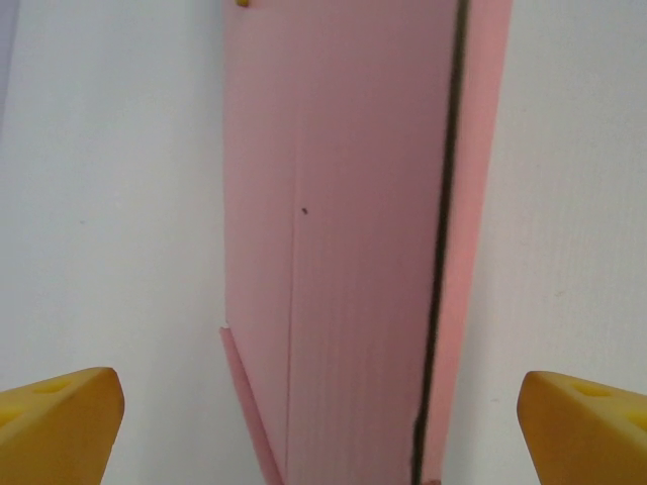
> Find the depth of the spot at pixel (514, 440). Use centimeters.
Its depth is about 16.6 cm.
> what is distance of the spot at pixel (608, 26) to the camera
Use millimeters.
About 167 mm from the camera.
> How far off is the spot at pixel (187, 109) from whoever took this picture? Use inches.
About 11.5 in from the camera.
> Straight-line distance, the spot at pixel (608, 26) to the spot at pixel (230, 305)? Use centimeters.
Looks like 23.6 cm.
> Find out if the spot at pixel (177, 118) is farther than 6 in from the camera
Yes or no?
Yes
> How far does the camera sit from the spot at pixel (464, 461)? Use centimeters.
That's 17.4 cm.
